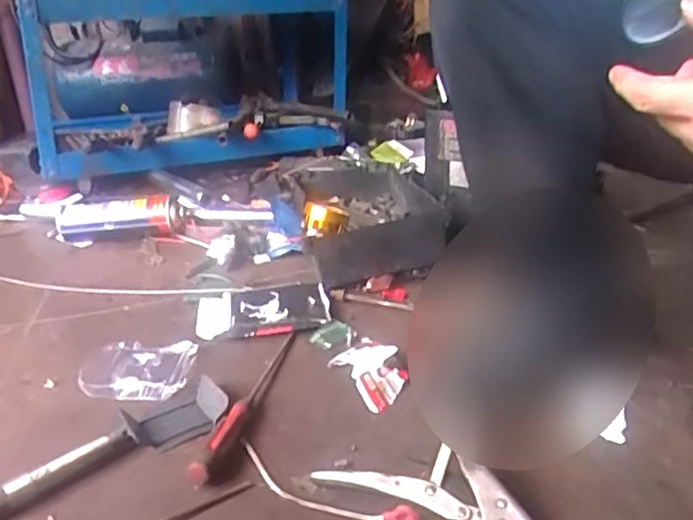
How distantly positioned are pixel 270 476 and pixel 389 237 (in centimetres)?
44.7

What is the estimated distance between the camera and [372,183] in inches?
50.33

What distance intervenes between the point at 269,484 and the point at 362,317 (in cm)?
35.1

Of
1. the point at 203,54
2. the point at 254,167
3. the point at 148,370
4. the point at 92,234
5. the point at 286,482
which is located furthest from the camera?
the point at 203,54

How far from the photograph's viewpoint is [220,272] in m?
1.04

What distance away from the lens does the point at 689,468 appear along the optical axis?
1.953ft

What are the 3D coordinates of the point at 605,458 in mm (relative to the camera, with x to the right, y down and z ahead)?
(248, 191, 619)

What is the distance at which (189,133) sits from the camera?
57.77 inches

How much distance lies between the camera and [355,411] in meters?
0.70

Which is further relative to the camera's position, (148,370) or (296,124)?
(296,124)

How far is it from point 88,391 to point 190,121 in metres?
0.94

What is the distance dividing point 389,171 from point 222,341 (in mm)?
552

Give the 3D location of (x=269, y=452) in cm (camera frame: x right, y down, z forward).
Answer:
(-7.7, 19.2, 64.3)

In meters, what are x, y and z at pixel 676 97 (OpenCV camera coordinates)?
(0.185, -0.091, 0.363)

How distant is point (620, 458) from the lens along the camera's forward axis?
0.61 meters

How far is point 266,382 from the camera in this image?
752 mm

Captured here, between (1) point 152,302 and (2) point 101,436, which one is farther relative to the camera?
(1) point 152,302

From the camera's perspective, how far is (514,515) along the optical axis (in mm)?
509

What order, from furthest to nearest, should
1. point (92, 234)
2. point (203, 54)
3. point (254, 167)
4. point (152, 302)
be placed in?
point (203, 54), point (254, 167), point (92, 234), point (152, 302)

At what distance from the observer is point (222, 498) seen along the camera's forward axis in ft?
1.92

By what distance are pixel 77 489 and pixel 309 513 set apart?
21.6cm

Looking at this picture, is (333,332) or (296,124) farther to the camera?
(296,124)

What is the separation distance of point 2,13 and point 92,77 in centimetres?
28.1
